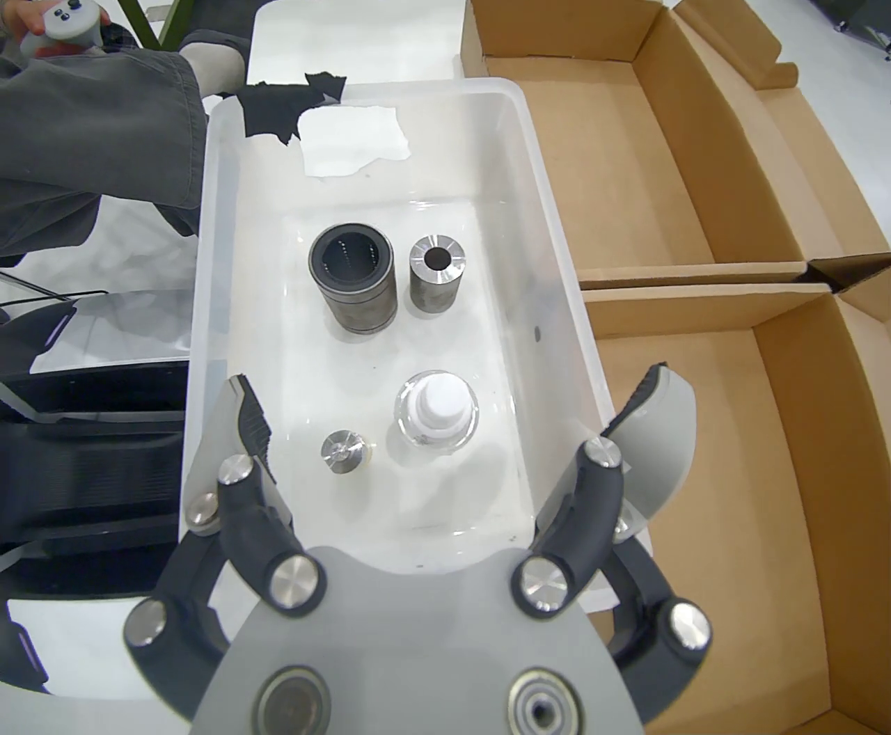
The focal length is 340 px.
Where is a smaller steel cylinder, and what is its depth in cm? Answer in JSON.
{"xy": [436, 273], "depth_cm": 22.0}
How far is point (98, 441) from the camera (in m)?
0.478
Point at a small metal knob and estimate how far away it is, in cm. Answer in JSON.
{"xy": [344, 449], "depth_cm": 19.1}
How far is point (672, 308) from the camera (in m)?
0.222
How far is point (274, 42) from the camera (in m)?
0.349
